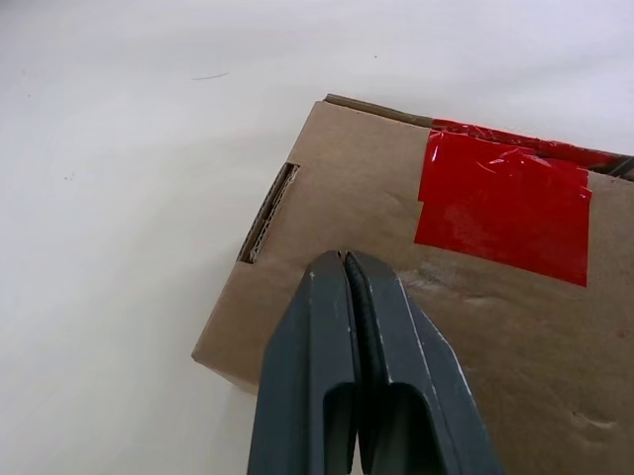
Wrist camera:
What's the straight distance from the surface at [591, 442] over to the surface at [340, 115]? Answer: Approximately 4.3in.
What's the straight distance from the surface at [416, 136] over to the surface at [349, 317]? Answer: Approximately 3.0in.
What's the straight distance from the surface at [617, 315] over to the surface at [328, 186]? Answer: Approximately 3.2in.
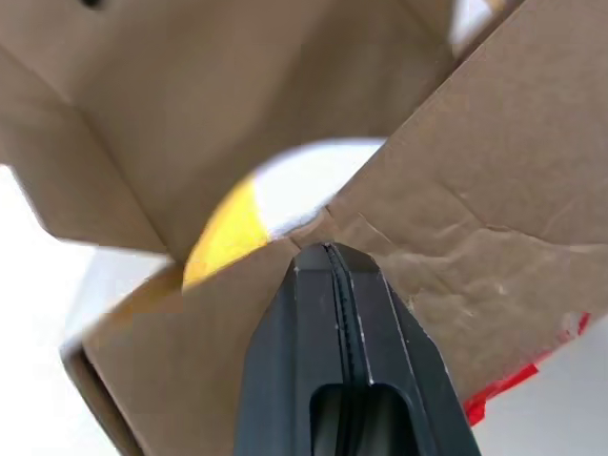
What's the straight distance from the surface at [452, 156] over to the surface at [331, 206]? Answer: Approximately 1.3in.
What's the straight distance from the surface at [510, 35] over to the surface at [344, 292]? Answer: Approximately 2.9in.
What's the straight distance from the surface at [458, 109] over to the surface at [578, 154]? Answer: Approximately 1.2in.
